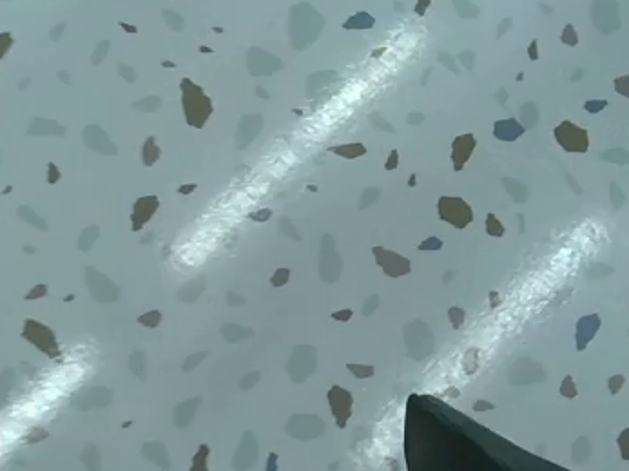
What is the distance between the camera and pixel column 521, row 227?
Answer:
Roughly 14.4 in from the viewpoint.
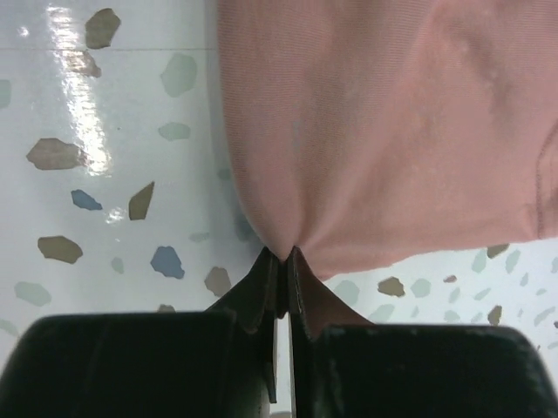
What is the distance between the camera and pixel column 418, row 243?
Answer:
Roughly 7.0 in from the viewpoint.
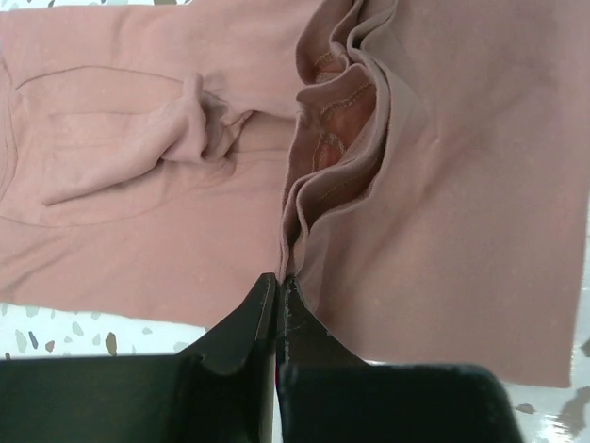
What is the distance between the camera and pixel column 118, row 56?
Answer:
Roughly 11.5 in from the viewpoint.
